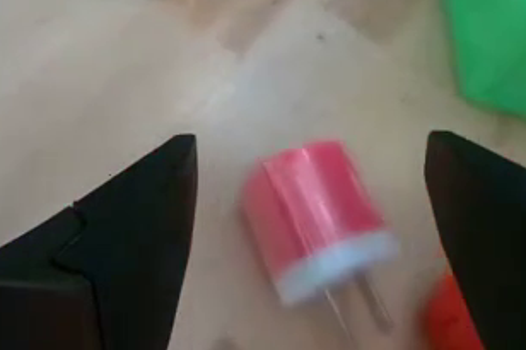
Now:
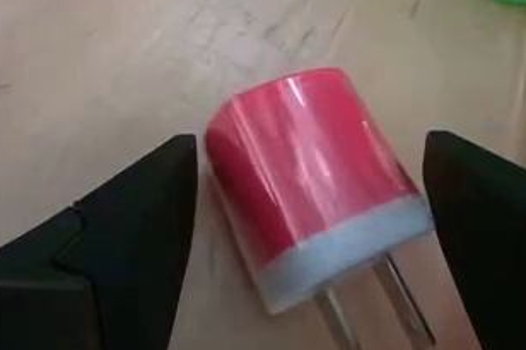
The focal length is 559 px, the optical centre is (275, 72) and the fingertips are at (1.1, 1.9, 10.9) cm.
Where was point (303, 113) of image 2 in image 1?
[310, 170]
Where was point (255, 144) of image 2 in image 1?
[280, 188]
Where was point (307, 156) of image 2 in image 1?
[314, 199]
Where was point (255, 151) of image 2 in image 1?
[280, 192]
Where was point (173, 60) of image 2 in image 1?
[224, 121]
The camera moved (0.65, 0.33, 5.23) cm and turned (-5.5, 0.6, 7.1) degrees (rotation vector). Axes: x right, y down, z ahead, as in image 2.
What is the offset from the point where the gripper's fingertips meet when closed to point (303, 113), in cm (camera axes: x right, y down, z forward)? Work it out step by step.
In image 1: (310, 170)
Lens distortion: small
Corrected for the turn = (310, 170) rotated by (5.5, -0.6, -7.1) degrees = (312, 111)
Shift in x = 312 − 303 = 9 px, too small to triangulate
Depth ≈ 9.8 cm
Right of the camera = (x − centre x) × depth ÷ focal length = (303 − 275) × 9.8 ÷ 559 = 0.5 cm
Down from the camera = (y − centre y) × depth ÷ focal length = (113 − 72) × 9.8 ÷ 559 = 0.7 cm
From the fingertips = (right, down, depth) − fingertips = (0.5, 0.7, 9.8) − (1.1, 1.9, 10.9) = (-0.6, -1.2, -1.1) cm
Between the fingers? maybe
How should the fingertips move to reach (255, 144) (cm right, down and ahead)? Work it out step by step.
In image 1: (280, 188)
Lens distortion: small
Corrected for the turn = (280, 188) rotated by (5.5, -0.6, -7.1) degrees = (285, 132)
Shift in x = 285 − 255 = 30 px
Pixels from centre = 285 − 275 = 10 px
Depth = (focal length × move right − pixels from centre × move ahead) ÷ shift = (559 × 0.65 − 10 × 5.23) ÷ 30 = (363.35 − 52.3) ÷ 30 = 311.05 ÷ 30 = 10.4 cm
Right of the camera = (x − centre x) × depth ÷ focal length = (255 − 275) × 10.4 ÷ 559 = -0.4 cm
Down from the camera = (y − centre y) × depth ÷ focal length = (144 − 72) × 10.4 ÷ 559 = 1.3 cm
From the fingertips = (right, down, depth) − fingertips = (-0.4, 1.3, 10.4) − (1.1, 1.9, 10.9) = (-1.5, -0.6, -0.5) cm
Between the fingers? yes
